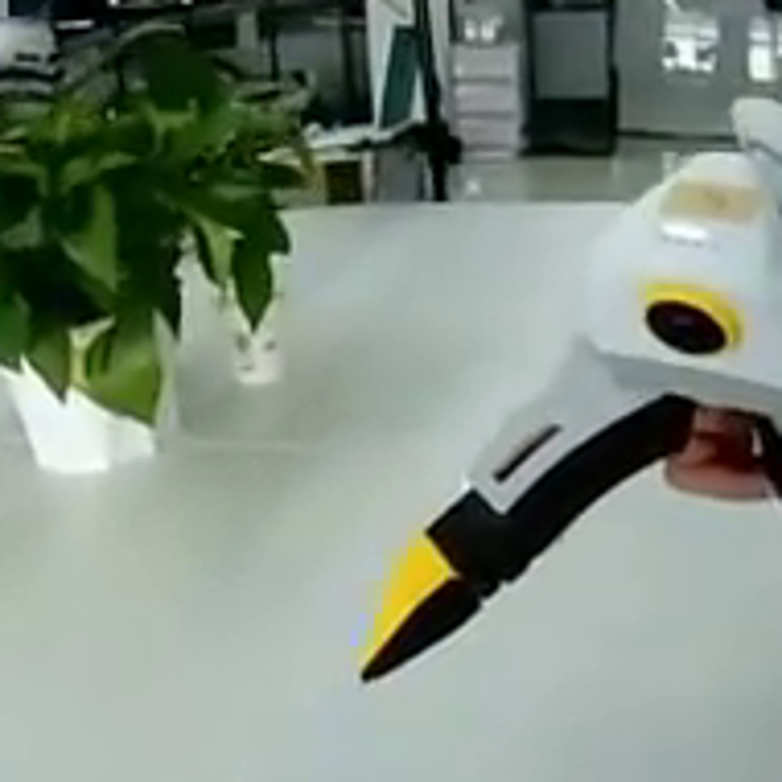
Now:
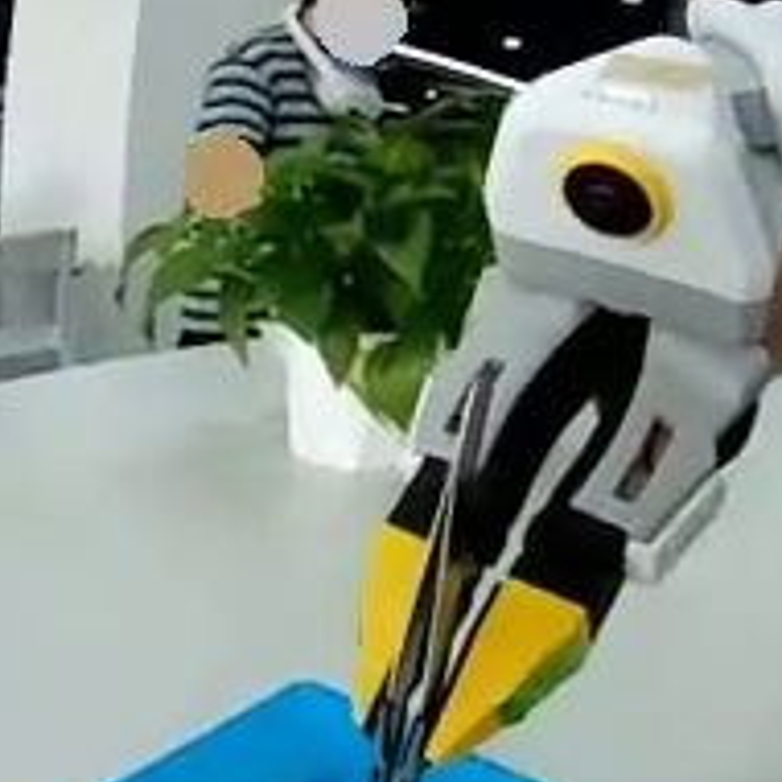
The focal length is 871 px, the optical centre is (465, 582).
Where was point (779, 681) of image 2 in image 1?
[614, 604]
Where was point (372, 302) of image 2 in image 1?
[75, 294]
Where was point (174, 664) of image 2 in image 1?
out of view
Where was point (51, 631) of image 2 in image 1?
out of view
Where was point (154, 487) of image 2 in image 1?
out of view
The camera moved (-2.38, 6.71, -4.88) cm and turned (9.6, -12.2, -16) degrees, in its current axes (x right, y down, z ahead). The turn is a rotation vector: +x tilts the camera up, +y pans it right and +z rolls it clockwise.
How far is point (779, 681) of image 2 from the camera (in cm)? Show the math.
In image 1: (614, 604)
Lens distortion: too large to triangulate
Depth ≈ 49.0 cm
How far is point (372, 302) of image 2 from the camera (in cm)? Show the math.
In image 1: (75, 294)
Lens distortion: too large to triangulate
Depth ≈ 65.4 cm
